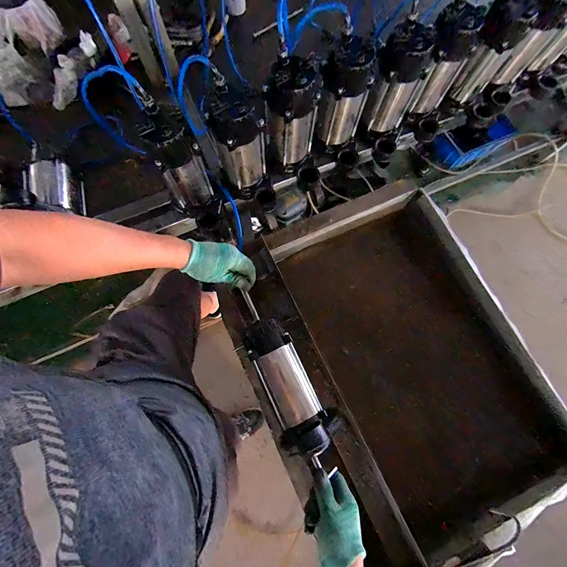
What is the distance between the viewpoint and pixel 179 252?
495mm

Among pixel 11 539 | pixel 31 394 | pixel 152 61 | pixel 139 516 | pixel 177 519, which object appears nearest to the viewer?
pixel 11 539

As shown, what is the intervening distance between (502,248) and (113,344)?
190.1 centimetres

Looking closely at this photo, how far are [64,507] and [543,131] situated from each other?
86.00 inches

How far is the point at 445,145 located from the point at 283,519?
1970 millimetres

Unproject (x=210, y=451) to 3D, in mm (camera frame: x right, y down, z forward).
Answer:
(-110, 251, 429)

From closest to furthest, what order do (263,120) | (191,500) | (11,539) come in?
(11,539) → (191,500) → (263,120)

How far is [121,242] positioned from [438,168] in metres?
1.67

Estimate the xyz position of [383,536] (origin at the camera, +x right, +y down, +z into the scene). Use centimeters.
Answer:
(18.5, 47.0, 53.0)

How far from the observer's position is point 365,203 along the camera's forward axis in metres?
0.71

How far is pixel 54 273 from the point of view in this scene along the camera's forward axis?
37.1cm

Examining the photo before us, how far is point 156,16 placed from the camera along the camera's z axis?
68.9 cm

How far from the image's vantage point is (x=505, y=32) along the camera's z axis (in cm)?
60.7

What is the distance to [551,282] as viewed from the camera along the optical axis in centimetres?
160.4

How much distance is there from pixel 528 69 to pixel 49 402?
4.005 feet

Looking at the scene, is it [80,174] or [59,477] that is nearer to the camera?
[59,477]

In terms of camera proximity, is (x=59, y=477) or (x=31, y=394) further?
(x=31, y=394)

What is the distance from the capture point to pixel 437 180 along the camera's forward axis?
1.56 meters

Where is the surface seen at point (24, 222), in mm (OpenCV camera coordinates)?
(-304, -72, 337)

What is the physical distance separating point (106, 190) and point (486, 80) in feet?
3.29

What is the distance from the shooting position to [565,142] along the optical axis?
1462 millimetres

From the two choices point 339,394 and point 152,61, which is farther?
point 152,61

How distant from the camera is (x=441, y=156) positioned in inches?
60.48
